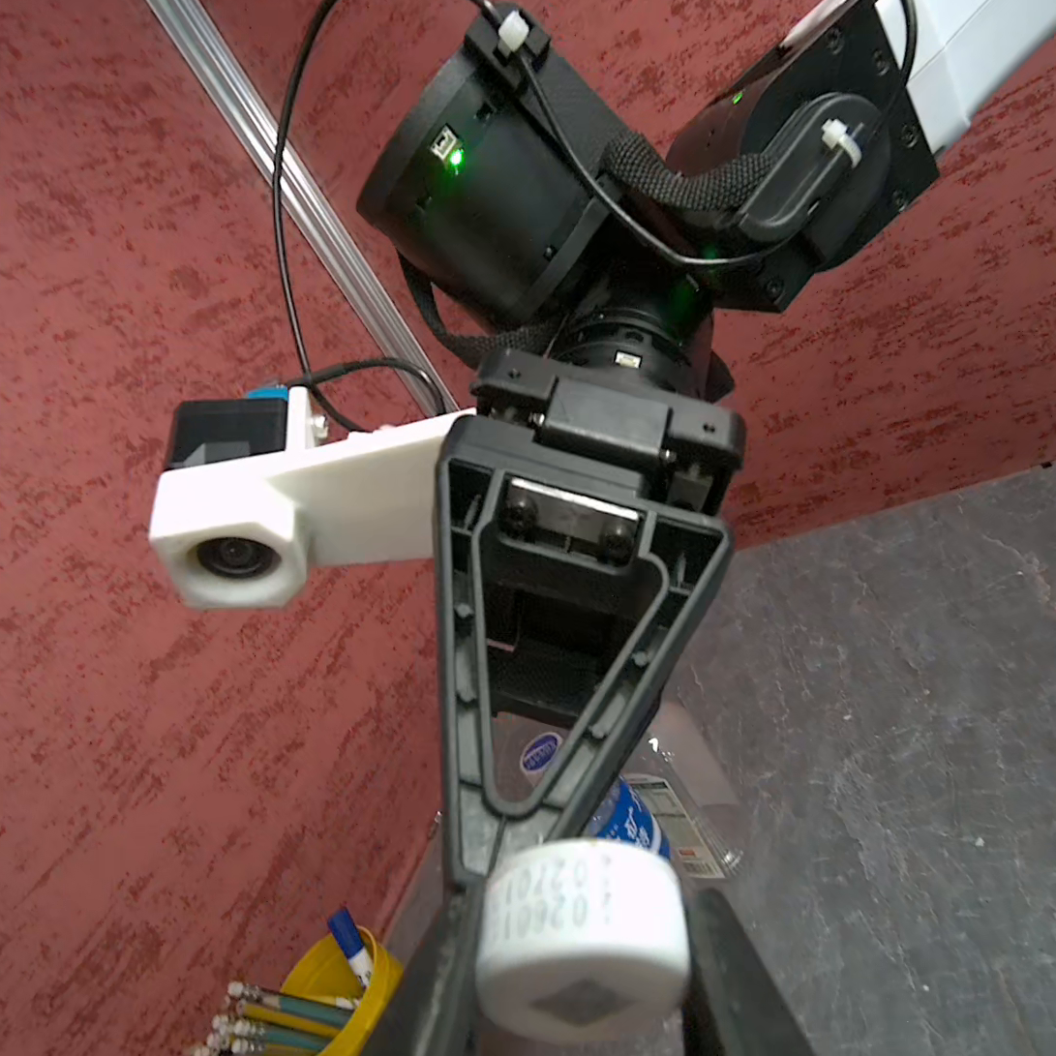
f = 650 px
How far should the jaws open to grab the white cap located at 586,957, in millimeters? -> 25
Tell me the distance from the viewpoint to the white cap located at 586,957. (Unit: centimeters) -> 7.5
